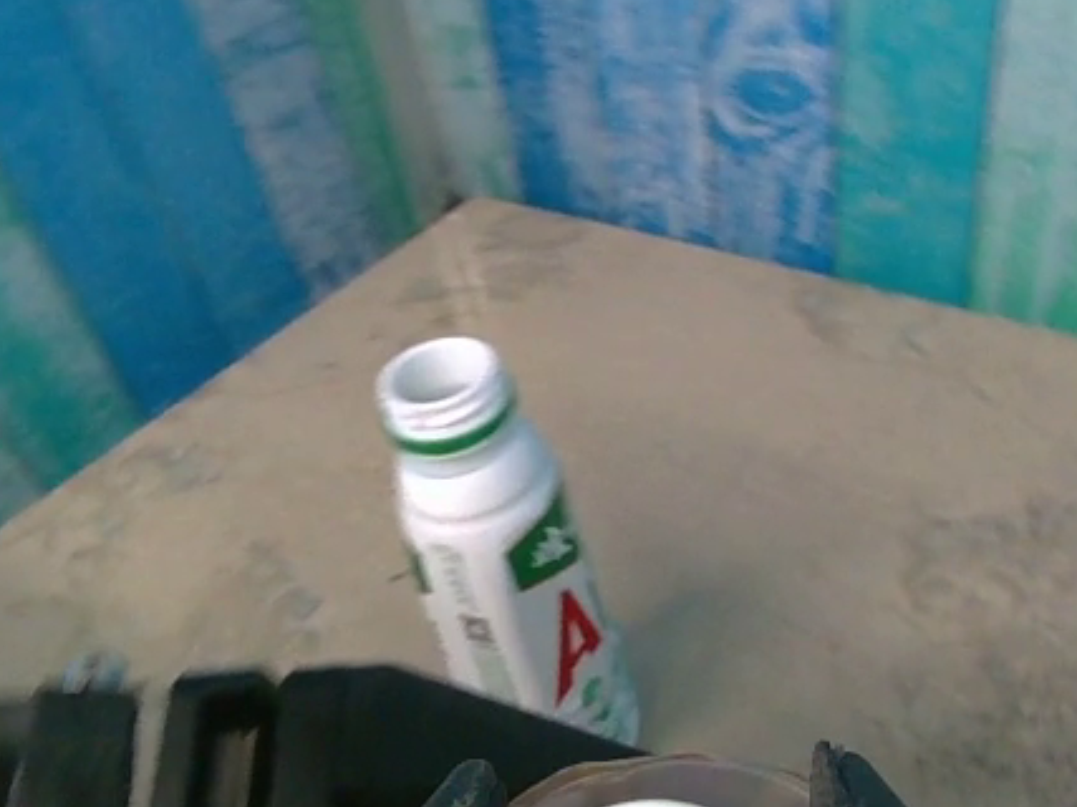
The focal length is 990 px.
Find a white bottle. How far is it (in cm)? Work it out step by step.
Location: (528, 636)
Edges: (419, 581), (574, 526)
Apparent size = √((574 − 419)² + (581 − 526)²) = 164 px
Real size ≈ 5.3 cm
Depth = focal length × real size / apparent size = 990 × 5.3 / 164 = 32.0 cm
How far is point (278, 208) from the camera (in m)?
0.747
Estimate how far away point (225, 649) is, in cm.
49.1
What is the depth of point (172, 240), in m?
0.684
